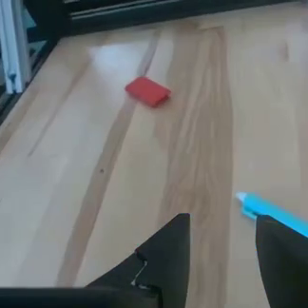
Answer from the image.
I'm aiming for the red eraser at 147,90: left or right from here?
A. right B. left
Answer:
B. left
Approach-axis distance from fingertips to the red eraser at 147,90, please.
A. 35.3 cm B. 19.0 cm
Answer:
B. 19.0 cm
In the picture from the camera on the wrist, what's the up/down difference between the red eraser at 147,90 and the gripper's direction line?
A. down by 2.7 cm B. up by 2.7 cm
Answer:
B. up by 2.7 cm
